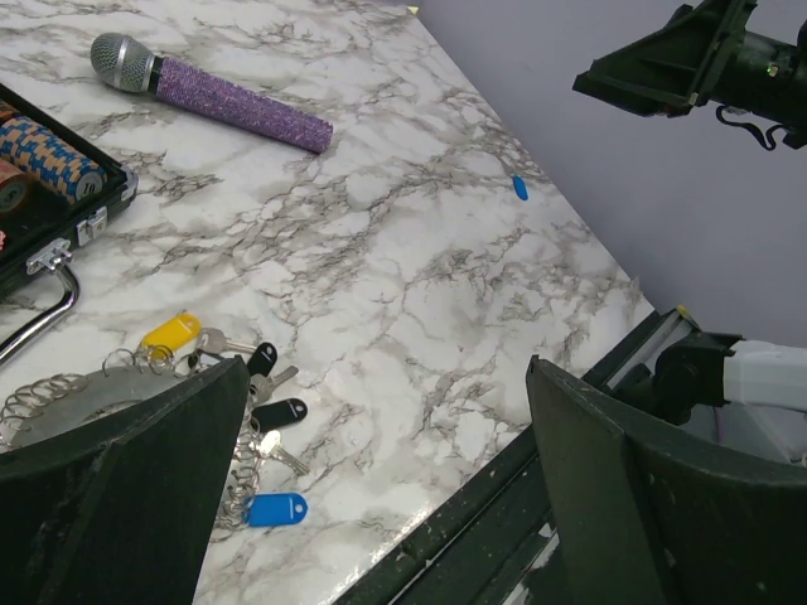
the keys at (x=271, y=410) forward offset from fingertips along the gripper's axis: 10.8 centimetres.
the keys at (x=271, y=410) left/right from fingers: Left 10.1 centimetres.
